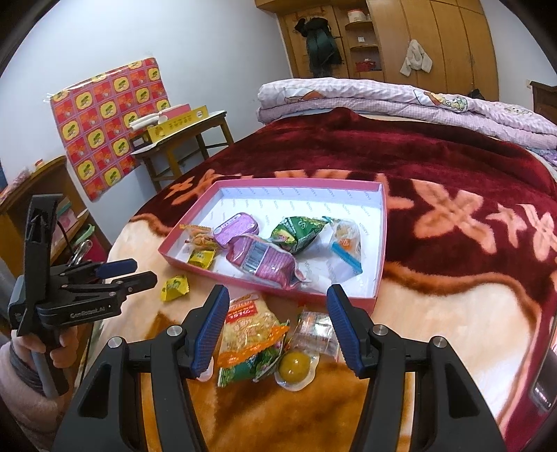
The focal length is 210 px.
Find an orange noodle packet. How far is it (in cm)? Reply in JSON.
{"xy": [249, 329], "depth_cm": 13.5}
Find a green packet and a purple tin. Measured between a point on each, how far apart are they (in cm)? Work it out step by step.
Green packet: at (299, 231), depth ≈ 23.3 cm
Purple tin: at (237, 228), depth ≈ 28.2 cm
Offset across the image ≈ 7.9 cm
Depth offset = 28.2 − 23.3 = 4.9 cm
Total distance = √(offset across the image² + depth offset²) = √(7.9² + 4.9²) = 9.3 cm
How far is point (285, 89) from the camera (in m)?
0.924
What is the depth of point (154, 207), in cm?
46.0
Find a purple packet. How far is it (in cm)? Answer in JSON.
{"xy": [261, 259], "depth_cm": 16.4}
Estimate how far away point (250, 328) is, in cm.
13.5
